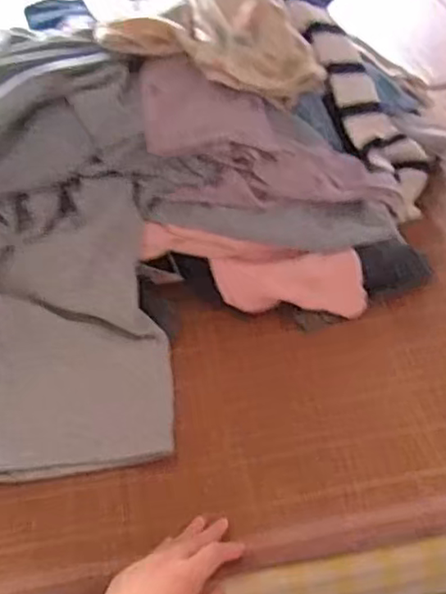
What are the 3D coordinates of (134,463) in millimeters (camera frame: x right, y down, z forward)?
(-83, 156, 580)

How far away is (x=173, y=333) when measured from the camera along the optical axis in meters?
0.699

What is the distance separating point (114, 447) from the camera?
0.591 m

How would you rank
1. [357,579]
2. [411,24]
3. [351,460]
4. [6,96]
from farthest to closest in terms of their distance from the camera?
[411,24]
[6,96]
[351,460]
[357,579]

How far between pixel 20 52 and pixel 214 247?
289 mm

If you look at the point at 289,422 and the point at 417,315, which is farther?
the point at 417,315

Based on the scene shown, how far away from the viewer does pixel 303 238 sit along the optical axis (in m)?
0.718

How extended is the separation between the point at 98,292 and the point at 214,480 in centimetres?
24.5

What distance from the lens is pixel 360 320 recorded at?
0.710m

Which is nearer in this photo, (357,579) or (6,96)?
(357,579)

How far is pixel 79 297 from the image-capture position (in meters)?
0.686

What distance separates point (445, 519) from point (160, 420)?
0.906 ft

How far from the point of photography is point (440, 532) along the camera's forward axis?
0.534 meters

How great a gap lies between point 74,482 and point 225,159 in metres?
0.370

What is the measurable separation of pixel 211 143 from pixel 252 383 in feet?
0.824

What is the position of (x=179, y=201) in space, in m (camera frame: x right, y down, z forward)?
(-0.047, -0.103, 0.705)

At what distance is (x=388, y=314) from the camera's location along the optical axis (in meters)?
0.715

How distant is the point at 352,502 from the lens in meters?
0.557

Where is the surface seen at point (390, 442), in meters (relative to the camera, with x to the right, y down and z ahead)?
(0.160, 0.140, 0.595)

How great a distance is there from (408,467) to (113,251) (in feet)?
1.239

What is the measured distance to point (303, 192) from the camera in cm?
71.6

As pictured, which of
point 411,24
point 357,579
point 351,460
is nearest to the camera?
point 357,579

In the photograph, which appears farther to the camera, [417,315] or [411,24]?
[411,24]
